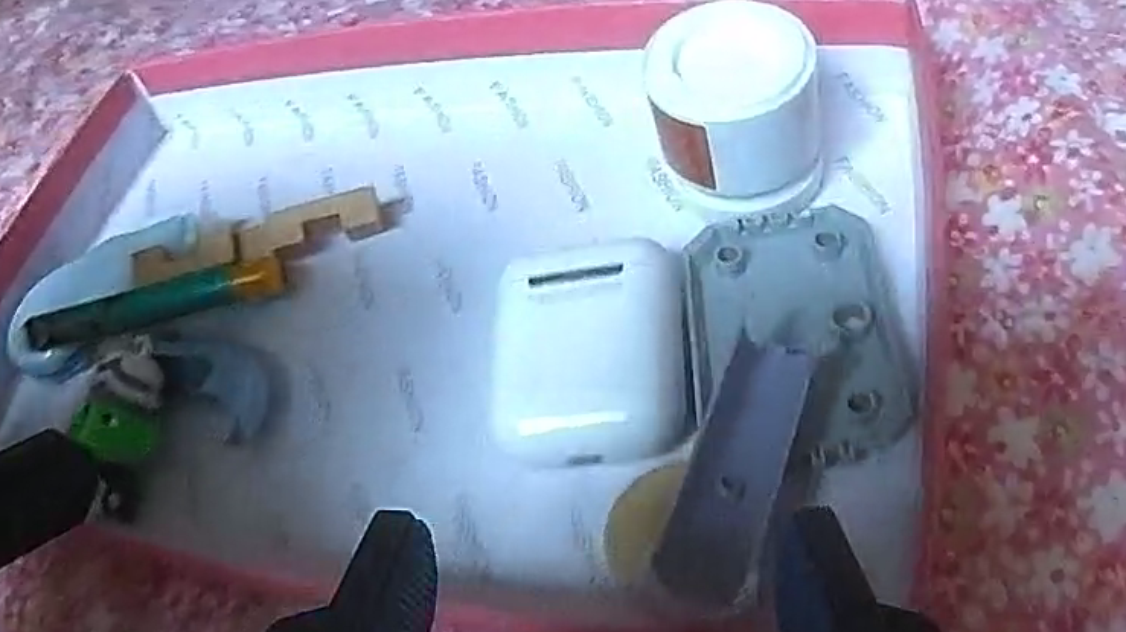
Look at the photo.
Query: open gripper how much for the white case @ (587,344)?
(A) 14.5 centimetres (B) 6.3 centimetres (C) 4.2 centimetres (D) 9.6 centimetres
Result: C
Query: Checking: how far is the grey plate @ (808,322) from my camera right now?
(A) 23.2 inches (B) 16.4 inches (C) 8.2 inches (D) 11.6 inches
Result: C
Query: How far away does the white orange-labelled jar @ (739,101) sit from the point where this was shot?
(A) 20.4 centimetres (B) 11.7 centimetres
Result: A
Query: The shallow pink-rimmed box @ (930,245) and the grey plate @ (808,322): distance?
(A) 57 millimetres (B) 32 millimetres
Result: B
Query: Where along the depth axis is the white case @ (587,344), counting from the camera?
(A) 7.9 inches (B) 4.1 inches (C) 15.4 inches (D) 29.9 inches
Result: A
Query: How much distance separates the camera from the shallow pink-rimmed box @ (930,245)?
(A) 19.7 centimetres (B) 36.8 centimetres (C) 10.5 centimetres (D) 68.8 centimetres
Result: A
